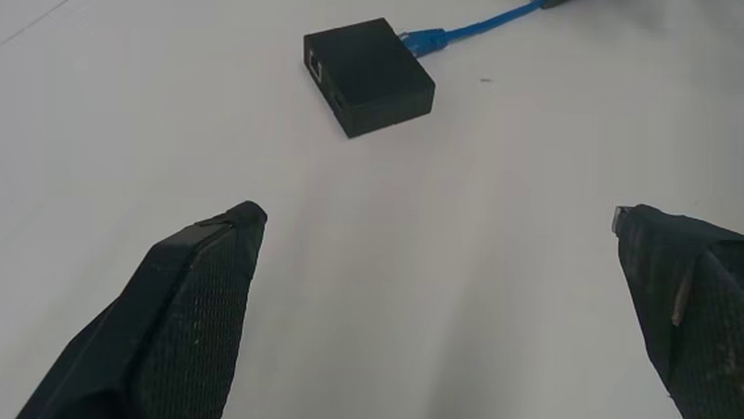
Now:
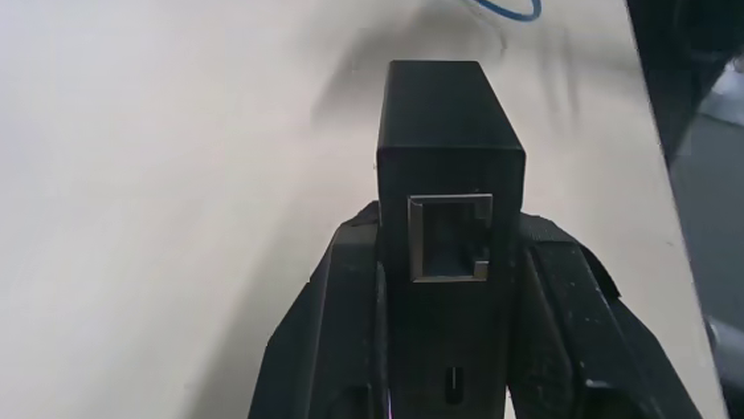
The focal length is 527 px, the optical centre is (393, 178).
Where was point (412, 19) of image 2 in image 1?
out of view
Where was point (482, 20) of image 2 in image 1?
out of view
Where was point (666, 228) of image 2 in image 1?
out of view
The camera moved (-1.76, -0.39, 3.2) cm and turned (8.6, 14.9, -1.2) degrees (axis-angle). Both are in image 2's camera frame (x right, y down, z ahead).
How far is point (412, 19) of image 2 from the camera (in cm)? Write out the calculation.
In image 1: out of view, so can't triangulate
Depth ≈ 35.2 cm
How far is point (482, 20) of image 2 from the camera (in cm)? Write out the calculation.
In image 1: out of view, so can't triangulate
Depth ≈ 38.4 cm
